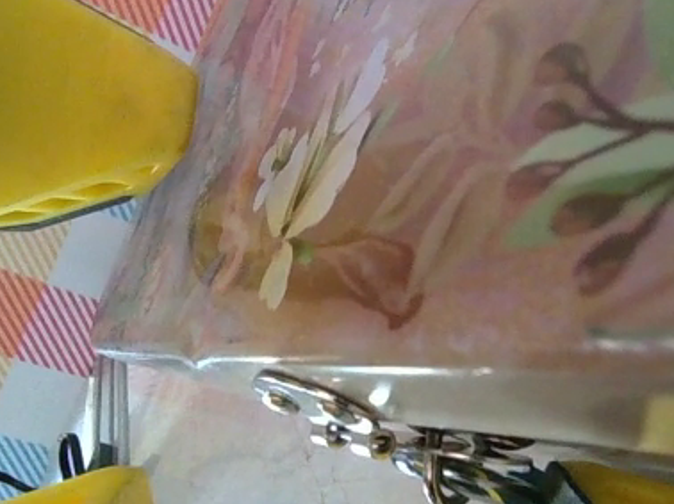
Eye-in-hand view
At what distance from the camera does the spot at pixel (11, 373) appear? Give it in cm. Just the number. 70.1
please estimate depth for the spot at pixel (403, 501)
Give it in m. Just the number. 0.185
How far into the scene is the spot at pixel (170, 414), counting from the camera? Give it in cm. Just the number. 40.8
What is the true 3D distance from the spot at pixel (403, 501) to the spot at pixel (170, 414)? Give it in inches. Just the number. 9.9
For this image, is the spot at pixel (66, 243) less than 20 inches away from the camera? No
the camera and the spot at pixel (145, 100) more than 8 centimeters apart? Yes
